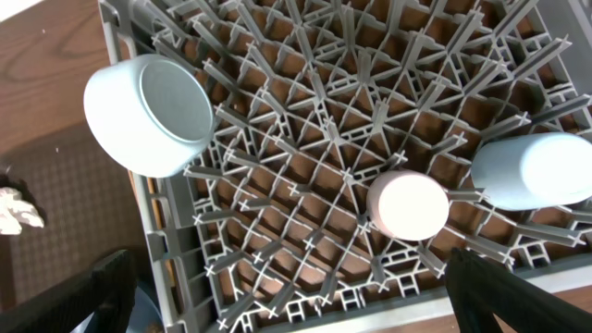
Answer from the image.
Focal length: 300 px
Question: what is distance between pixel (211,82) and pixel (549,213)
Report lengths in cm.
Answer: 42.9 centimetres

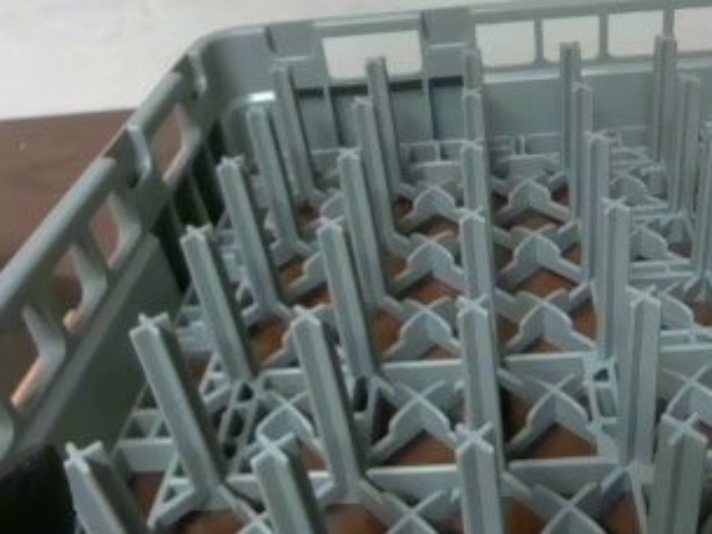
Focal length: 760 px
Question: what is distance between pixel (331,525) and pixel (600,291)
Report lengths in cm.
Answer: 13.5 centimetres

